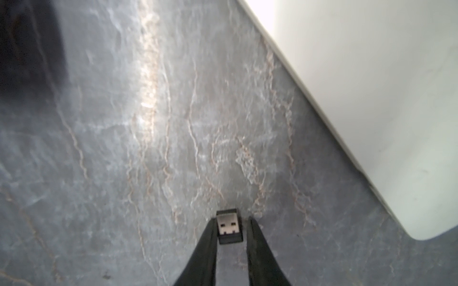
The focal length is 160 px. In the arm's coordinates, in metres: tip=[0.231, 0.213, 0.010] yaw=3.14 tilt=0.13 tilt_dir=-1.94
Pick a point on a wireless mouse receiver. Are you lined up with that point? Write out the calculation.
Wireless mouse receiver: pixel (228, 226)
Where the gripper would land: (231, 230)
Error right in the picture: about -0.002 m
Error up in the picture: about 0.006 m
Picture right, in the arm's axes = (cos(yaw), sin(yaw)) = (cos(3.14), sin(3.14)) = (-1.000, 0.002)
Picture up, in the arm's axes = (-sin(yaw), cos(yaw)) = (-0.002, -1.000)
Move = error right * picture right + error up * picture up = -0.002 * (-1.000, 0.002) + 0.006 * (-0.002, -1.000) = (0.002, -0.006) m
Target = tip + move = (0.231, 0.213) + (0.002, -0.006) = (0.233, 0.207) m
Length of the move = sqrt(0.002^2 + (-0.006)^2) = 0.006 m
Lined up (within 0.02 m)? 0.006 < 0.02, so yes
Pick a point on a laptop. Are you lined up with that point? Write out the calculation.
Laptop: pixel (372, 86)
Where the gripper would land: (231, 230)
Error right in the picture: about 0.050 m
Error up in the picture: about 0.077 m
Picture right, in the arm's axes = (cos(yaw), sin(yaw)) = (cos(3.14), sin(3.14)) = (-1.000, 0.002)
Picture up, in the arm's axes = (-sin(yaw), cos(yaw)) = (-0.002, -1.000)
Move = error right * picture right + error up * picture up = 0.050 * (-1.000, 0.002) + 0.077 * (-0.002, -1.000) = (-0.050, -0.077) m
Target = tip + move = (0.231, 0.213) + (-0.050, -0.077) = (0.181, 0.136) m
Length of the move = sqrt((-0.050)^2 + (-0.077)^2) = 0.092 m
Lined up (within 0.02 m)? 0.092 >= 0.02, so no
